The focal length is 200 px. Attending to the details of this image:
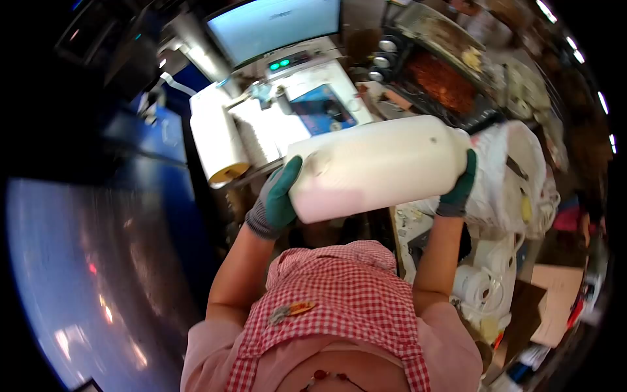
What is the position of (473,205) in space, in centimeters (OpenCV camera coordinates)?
(51.1, 0.5, 49.5)

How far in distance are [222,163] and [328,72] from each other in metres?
0.668

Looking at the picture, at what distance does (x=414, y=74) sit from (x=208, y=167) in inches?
33.53

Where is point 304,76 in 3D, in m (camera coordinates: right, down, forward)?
(-0.047, -0.619, 0.840)

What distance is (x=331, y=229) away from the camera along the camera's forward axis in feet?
4.749

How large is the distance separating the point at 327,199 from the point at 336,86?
0.745 meters

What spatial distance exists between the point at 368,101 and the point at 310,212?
2.798 feet

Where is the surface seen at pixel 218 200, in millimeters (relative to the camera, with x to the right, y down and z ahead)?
(-817, -31, 1588)

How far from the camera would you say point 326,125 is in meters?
0.822

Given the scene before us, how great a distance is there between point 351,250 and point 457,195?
1.027ft

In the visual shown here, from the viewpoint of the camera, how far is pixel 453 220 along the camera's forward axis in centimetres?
34.2

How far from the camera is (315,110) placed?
2.742ft

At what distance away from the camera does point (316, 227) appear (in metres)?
1.460

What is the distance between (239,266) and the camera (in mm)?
332

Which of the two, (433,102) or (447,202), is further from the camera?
(433,102)

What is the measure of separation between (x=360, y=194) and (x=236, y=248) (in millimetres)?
235

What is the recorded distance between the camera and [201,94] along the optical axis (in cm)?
85.8

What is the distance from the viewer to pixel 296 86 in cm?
84.5

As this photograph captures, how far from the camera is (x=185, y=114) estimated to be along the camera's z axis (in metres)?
0.800
